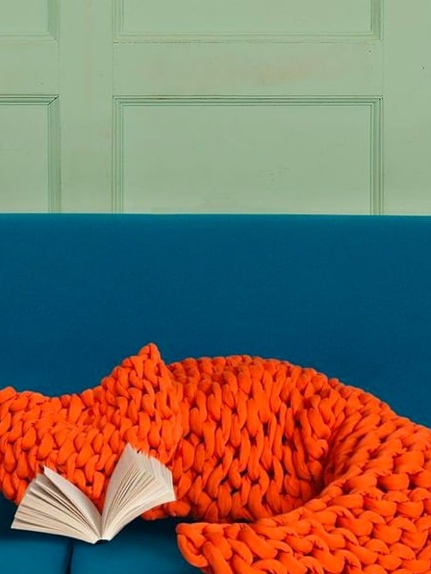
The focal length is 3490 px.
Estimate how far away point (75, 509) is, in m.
5.12
